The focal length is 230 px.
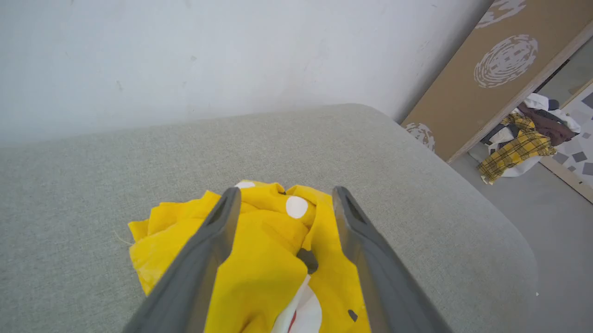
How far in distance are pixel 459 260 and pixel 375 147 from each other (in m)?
0.237

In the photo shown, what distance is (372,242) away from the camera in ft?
0.236

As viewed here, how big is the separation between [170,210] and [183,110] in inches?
12.14

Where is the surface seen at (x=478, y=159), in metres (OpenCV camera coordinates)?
(0.929, -0.016, 1.121)

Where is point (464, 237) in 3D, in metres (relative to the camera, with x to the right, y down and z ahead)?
(0.271, 0.120, 0.356)

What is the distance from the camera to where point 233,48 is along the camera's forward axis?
42.5 centimetres

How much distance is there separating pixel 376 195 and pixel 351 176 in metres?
0.047

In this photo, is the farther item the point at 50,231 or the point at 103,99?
the point at 103,99

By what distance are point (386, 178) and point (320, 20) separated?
13.54 inches

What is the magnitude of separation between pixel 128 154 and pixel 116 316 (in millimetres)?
188

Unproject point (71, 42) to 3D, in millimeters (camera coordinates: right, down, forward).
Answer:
(-316, -171, 308)

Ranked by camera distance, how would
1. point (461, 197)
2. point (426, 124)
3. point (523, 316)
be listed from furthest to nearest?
point (426, 124) > point (461, 197) > point (523, 316)

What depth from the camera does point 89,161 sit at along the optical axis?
26.0cm

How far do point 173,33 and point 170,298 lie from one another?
42.4cm

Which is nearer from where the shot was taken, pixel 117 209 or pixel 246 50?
pixel 117 209

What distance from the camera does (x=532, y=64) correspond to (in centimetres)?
61.2

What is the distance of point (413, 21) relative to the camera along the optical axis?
585mm

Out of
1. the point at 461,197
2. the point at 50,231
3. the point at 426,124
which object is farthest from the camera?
the point at 426,124

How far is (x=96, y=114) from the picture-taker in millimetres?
394

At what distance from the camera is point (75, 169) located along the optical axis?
24.7cm

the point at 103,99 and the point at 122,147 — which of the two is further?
the point at 103,99

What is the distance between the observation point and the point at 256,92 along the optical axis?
0.520 m

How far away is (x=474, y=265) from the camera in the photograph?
0.321 meters
